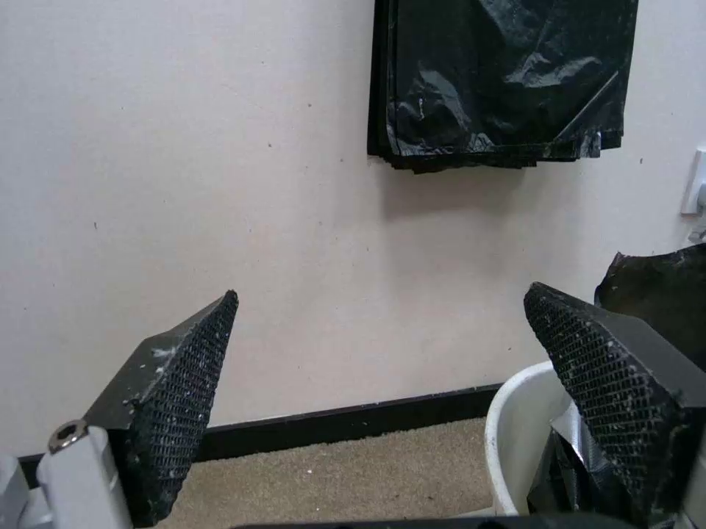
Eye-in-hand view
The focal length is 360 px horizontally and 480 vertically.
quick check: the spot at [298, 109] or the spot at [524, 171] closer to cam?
The spot at [298, 109].
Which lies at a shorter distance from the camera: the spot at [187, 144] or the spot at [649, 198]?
The spot at [187, 144].
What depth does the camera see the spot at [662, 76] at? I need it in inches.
23.4 in.
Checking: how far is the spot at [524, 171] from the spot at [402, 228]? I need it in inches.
8.7 in.
